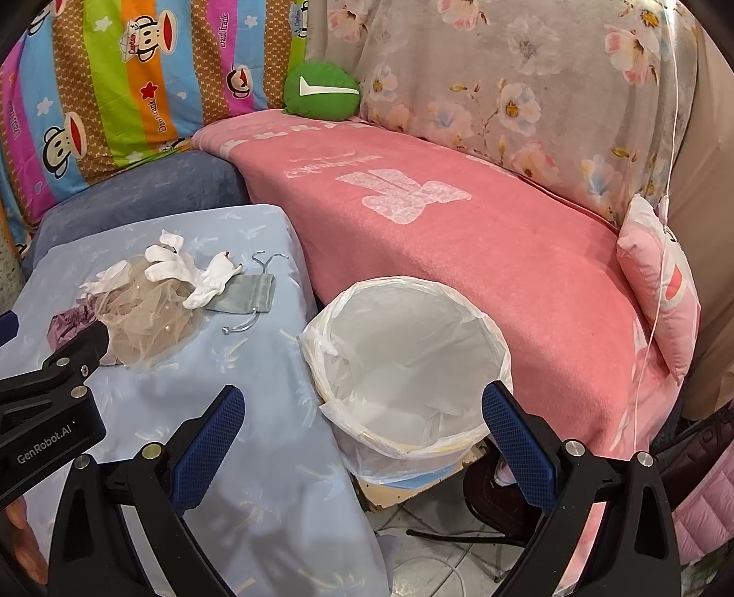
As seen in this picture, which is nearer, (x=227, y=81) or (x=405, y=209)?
(x=405, y=209)

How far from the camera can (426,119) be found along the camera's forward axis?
0.971 m

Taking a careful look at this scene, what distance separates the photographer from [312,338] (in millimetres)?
316

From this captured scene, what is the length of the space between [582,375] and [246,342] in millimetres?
431

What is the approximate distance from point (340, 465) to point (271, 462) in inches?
2.50

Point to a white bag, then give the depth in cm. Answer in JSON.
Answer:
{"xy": [405, 364], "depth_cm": 50.4}

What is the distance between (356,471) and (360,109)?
136.5cm

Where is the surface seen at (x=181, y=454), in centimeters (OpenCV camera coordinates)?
(-5.3, 4.4, 6.2)

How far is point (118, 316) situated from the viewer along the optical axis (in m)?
0.264

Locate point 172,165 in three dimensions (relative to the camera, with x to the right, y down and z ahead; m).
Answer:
(-0.672, -0.471, 0.783)

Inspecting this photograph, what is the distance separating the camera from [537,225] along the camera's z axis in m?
0.575

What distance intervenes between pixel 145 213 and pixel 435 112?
3.350 feet

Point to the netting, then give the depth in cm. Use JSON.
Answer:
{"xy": [144, 321], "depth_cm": 26.2}

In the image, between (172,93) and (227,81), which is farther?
(227,81)

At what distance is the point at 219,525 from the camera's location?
17.3 cm

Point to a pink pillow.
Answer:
[656, 283]

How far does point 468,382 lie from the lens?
1.333ft

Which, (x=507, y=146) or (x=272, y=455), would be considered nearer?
(x=272, y=455)

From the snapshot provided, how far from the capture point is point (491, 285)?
1.310 ft

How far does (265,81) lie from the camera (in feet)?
3.151
